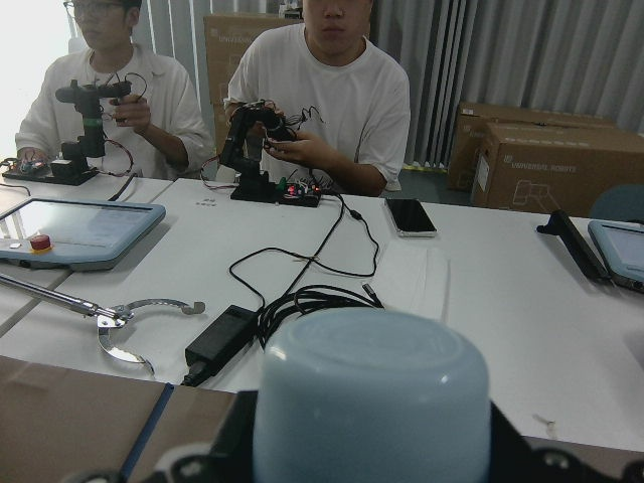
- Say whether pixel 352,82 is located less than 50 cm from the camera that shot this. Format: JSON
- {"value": false}
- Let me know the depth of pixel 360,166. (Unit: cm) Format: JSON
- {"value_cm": 134.4}
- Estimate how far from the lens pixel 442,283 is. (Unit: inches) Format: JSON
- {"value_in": 31.1}
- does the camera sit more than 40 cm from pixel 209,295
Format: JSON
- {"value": true}
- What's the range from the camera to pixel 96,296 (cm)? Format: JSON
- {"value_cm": 72.3}
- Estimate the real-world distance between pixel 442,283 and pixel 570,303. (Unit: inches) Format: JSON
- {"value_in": 8.1}
